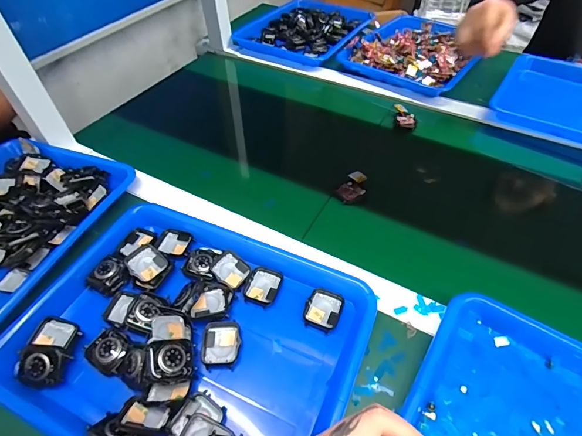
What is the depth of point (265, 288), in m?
0.403
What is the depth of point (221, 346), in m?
0.353
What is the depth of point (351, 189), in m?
0.507
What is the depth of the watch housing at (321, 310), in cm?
38.1
